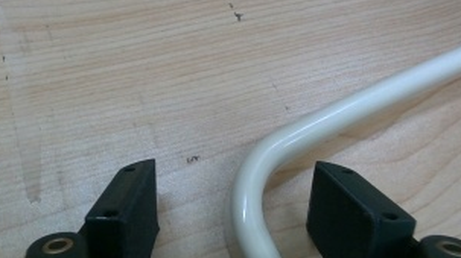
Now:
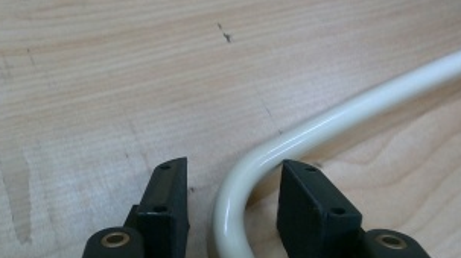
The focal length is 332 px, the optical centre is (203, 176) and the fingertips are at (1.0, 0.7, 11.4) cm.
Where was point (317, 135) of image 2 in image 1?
[331, 119]
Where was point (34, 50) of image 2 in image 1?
[52, 26]
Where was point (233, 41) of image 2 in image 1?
[244, 20]
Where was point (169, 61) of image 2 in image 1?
[180, 38]
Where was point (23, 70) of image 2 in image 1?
[41, 44]
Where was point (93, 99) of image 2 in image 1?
[105, 71]
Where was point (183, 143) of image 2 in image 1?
[190, 114]
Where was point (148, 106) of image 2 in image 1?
[158, 80]
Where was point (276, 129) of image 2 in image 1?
[282, 105]
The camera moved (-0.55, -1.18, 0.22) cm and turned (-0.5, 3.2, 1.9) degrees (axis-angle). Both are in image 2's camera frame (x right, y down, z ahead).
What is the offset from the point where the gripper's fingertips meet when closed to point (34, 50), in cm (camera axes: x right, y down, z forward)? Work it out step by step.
In image 1: (52, 26)
Lens distortion: small
With the camera's turn undone = (52, 26) rotated by (0.5, -3.2, -1.9) degrees = (23, 24)
Shift in y = 24 - 50 = -26 px
Pixels from centre = 24 - 176 = -152 px
Depth = (focal length * move down - pixels from centre * move ahead) / shift = (332 * (-1.18) - (-152) * 0.22) / (-26) = (-391.76 - (-33.44)) / (-26) = -358.32 / (-26) = 13.8 cm
Right of the camera = (x - centre x) * depth / focal length = (34 - 203) * 13.8 / 332 = -7.0 cm
Down from the camera = (y - centre y) * depth / focal length = (50 - 176) * 13.8 / 332 = -5.2 cm
Offset = (right, down, depth) - fingertips = (-7.0, -5.2, 13.8) - (1.0, 0.7, 11.4) = (-8.0, -5.9, 2.4) cm
Between the fingers? no
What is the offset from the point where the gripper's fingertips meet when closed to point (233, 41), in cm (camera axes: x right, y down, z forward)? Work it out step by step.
In image 1: (244, 20)
Lens distortion: small
With the camera's turn undone = (244, 20) rotated by (0.5, -3.2, -1.9) degrees = (220, 16)
Shift in y = 16 - 41 = -25 px
Pixels from centre = 16 - 176 = -160 px
Depth = (focal length * move down - pixels from centre * move ahead) / shift = (332 * (-1.18) - (-160) * 0.22) / (-25) = (-391.76 - (-35.2)) / (-25) = -356.56 / (-25) = 14.3 cm
Right of the camera = (x - centre x) * depth / focal length = (233 - 203) * 14.3 / 332 = 1.3 cm
Down from the camera = (y - centre y) * depth / focal length = (41 - 176) * 14.3 / 332 = -5.8 cm
Offset = (right, down, depth) - fingertips = (1.3, -5.8, 14.3) - (1.0, 0.7, 11.4) = (0.3, -6.5, 2.9) cm
Between the fingers? no
